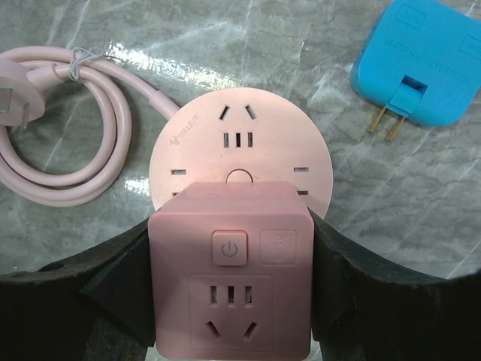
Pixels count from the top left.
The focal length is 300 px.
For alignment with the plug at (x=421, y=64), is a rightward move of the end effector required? yes
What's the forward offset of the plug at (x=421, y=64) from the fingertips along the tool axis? 0.067 meters
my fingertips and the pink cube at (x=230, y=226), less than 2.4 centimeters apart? no
